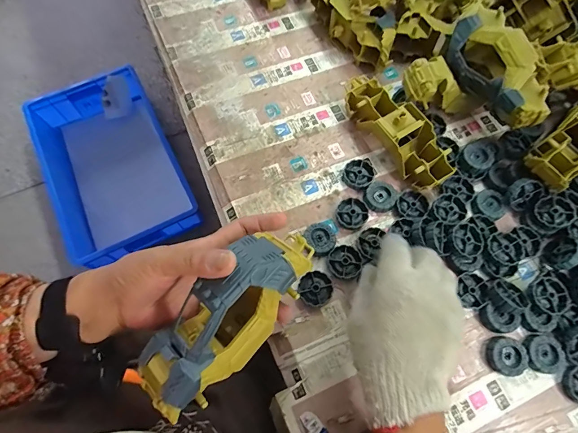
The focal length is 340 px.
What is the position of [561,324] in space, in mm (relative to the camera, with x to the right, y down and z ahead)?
(299, 118, 375)

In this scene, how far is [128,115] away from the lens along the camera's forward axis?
129.6 centimetres

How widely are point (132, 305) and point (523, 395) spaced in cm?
39.9

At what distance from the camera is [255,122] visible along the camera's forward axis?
1.564 ft

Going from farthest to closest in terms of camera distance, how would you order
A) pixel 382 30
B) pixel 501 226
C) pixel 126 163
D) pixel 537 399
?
pixel 126 163 → pixel 382 30 → pixel 501 226 → pixel 537 399

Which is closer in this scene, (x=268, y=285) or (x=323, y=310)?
(x=268, y=285)

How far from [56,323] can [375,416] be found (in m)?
0.271

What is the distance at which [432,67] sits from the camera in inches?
16.94

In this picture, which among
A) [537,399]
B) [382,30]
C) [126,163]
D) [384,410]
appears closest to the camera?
[384,410]

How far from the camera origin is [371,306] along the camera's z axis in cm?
30.2

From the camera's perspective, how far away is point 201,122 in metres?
0.479

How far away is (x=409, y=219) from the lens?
41.0 cm

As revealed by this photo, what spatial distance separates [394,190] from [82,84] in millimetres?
1254

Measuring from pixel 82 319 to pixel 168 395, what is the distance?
108mm

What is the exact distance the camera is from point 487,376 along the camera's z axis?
36.6 cm

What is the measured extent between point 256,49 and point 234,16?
8.4 centimetres

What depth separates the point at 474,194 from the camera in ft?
1.407

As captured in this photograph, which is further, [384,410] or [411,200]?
[411,200]

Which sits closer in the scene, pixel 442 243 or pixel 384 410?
pixel 384 410

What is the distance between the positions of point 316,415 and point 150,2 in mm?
646

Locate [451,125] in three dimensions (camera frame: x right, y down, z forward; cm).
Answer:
(22.7, -12.7, 48.0)

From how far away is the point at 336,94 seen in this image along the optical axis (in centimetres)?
49.8

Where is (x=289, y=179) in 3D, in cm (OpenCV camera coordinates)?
(0.1, -4.7, 44.3)
